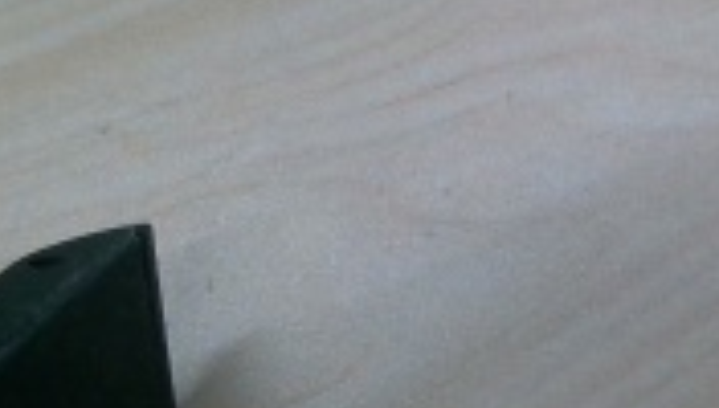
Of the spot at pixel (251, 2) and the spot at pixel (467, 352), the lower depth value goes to the spot at pixel (467, 352).
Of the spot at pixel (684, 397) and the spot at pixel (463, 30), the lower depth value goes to the spot at pixel (684, 397).
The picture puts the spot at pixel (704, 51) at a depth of 113 millimetres.
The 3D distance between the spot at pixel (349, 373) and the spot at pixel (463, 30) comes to 49 millimetres.
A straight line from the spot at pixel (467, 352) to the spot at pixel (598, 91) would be 39 millimetres long.
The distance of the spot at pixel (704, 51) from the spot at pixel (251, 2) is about 63 millimetres.
